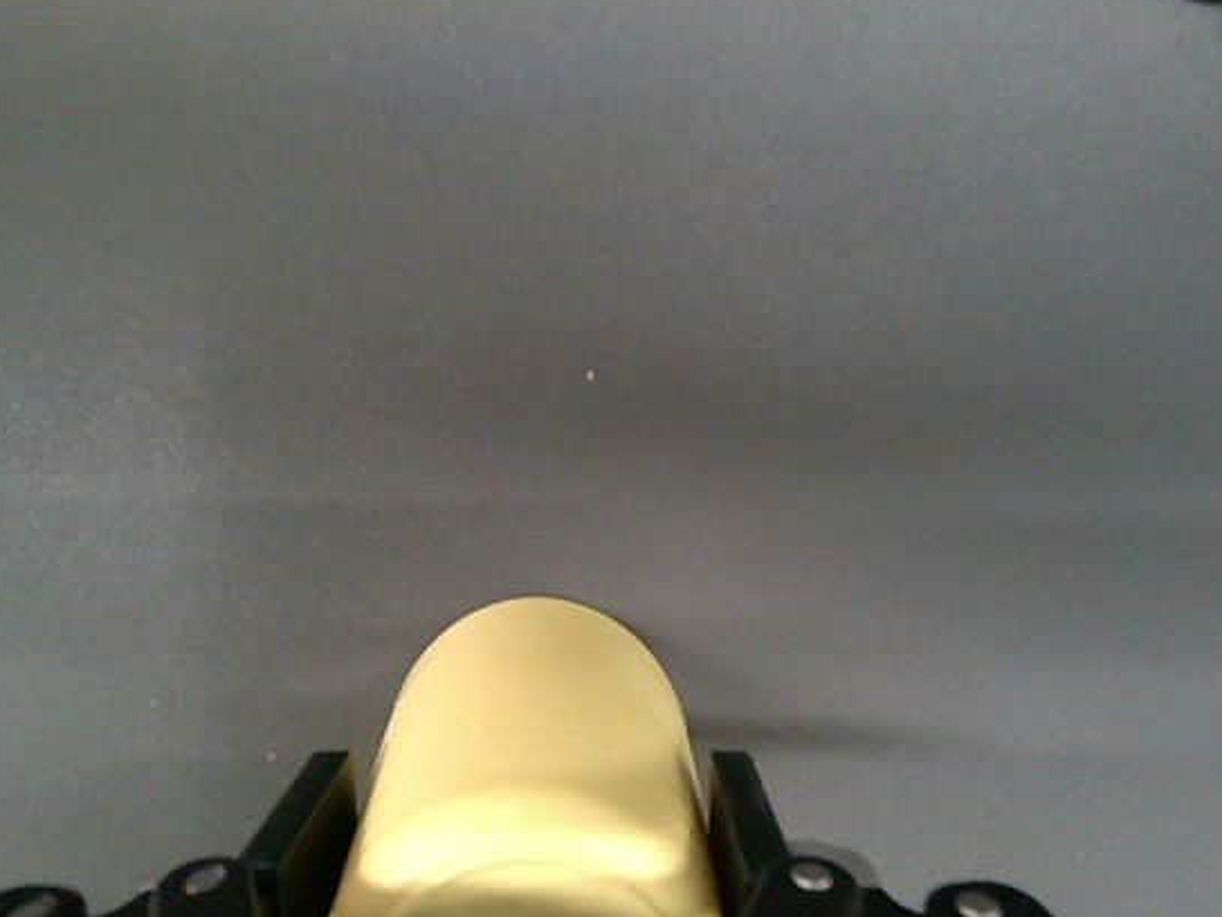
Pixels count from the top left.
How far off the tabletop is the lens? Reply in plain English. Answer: The camera is at 0.196 meters.
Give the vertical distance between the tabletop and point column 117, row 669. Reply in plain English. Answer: Its height is 0.000 meters.
